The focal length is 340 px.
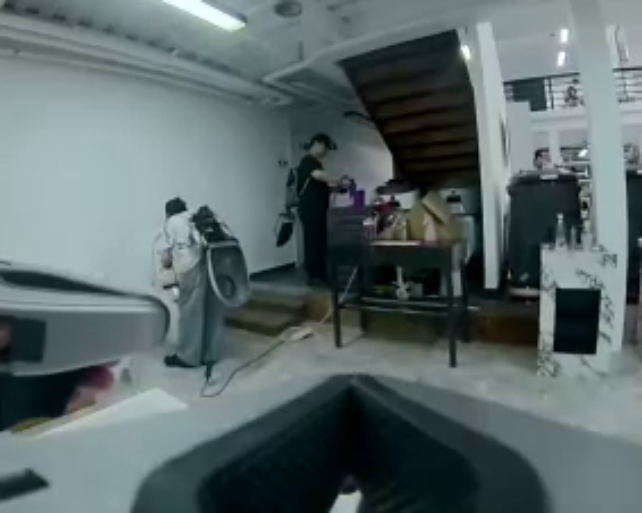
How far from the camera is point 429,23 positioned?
2336 millimetres

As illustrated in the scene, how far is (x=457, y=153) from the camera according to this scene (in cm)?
394.7

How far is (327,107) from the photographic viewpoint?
4665mm

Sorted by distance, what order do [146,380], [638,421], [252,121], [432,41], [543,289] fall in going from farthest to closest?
[252,121] → [432,41] → [146,380] → [543,289] → [638,421]

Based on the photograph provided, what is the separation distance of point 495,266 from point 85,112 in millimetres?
3734

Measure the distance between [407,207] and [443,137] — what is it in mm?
1206

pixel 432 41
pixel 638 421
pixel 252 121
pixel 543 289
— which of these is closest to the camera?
pixel 638 421

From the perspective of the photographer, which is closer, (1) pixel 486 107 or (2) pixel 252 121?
(1) pixel 486 107

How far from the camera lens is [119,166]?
2.848 metres

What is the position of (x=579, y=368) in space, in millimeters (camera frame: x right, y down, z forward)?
(1610, 770, 1804)

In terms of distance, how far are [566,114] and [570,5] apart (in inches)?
220.83

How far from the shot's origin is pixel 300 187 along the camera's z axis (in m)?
3.503

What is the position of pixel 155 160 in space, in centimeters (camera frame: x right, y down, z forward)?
(-161.6, -89.1, 312.3)

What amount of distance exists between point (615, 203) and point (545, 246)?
0.592 m

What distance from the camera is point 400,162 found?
4.383m

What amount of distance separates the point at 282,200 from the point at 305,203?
1.067m

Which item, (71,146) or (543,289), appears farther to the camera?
(71,146)

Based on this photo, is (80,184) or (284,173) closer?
(80,184)

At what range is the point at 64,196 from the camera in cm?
251.0

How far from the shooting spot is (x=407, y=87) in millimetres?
3376

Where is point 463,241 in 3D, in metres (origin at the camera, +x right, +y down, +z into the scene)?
(1.159, -0.104, 2.639)

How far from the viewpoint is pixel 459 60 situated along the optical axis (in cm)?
290.2

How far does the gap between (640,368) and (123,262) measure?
4.128 m
